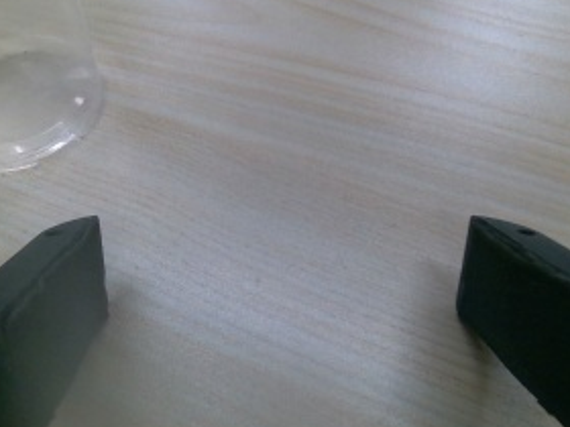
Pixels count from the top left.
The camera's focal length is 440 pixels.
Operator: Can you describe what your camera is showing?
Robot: My two dark gripper fingers are apart above a pale wood-grain surface, with part of a clear, round, cup-like container at the upper left.
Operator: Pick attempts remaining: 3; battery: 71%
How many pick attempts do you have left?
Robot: 3 attempts
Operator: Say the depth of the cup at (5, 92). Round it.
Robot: roughly 11cm
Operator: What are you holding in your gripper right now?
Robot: nothing
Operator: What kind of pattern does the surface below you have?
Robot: light wood grain
